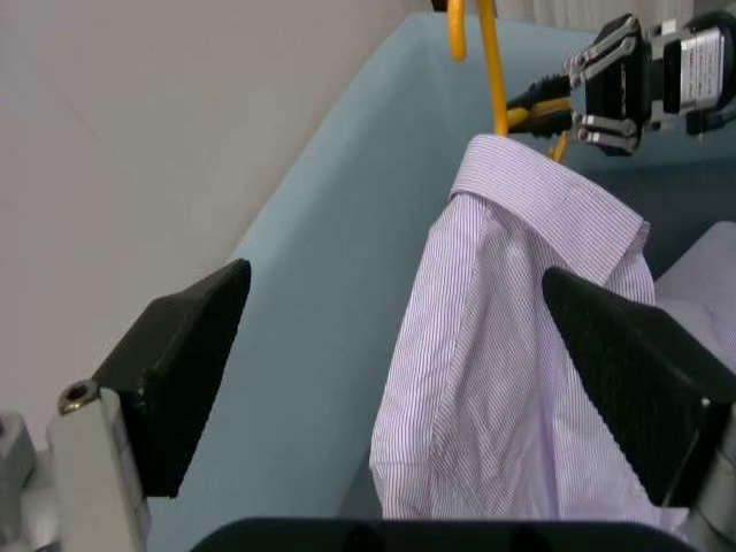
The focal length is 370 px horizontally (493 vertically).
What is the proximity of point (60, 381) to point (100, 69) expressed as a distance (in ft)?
1.13

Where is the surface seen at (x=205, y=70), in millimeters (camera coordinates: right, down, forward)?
(-276, -271, 640)

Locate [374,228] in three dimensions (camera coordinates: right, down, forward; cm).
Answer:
(1.8, -8.0, 77.2)

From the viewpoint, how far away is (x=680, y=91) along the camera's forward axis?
12.00 inches

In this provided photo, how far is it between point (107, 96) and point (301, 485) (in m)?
0.57

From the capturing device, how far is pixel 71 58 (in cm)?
51.2

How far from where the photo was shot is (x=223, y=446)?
1.926ft

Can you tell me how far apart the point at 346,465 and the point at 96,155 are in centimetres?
59.6

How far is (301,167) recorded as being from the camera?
72.2cm

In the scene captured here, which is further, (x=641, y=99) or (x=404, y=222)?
(x=404, y=222)

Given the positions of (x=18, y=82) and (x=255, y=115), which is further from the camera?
(x=255, y=115)

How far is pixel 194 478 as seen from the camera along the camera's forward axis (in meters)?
0.56

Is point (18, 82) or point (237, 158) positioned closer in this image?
point (18, 82)

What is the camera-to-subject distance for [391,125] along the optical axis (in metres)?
0.79

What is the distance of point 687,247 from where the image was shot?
0.59 metres

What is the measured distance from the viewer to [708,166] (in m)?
0.65

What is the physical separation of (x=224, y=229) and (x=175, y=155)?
126 millimetres

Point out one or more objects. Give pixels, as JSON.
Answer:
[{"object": "hanger hook", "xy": [489, 56]}]
